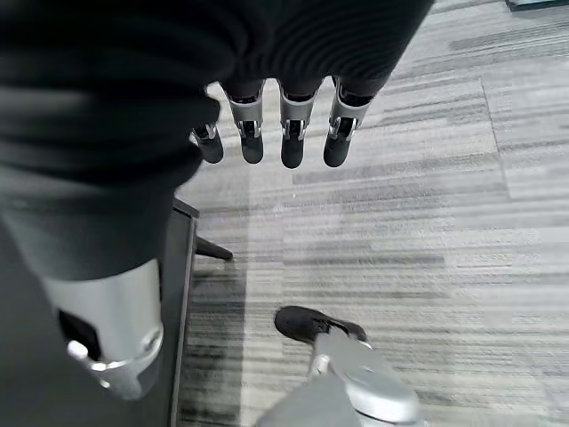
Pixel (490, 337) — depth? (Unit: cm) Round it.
52 centimeters or so.
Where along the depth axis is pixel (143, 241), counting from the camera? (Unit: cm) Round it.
7 centimeters.
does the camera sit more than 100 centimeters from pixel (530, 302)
no
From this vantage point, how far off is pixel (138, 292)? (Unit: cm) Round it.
Roughly 8 centimeters.
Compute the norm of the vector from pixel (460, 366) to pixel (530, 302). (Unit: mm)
I'd say 176 millimeters.
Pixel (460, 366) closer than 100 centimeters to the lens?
yes
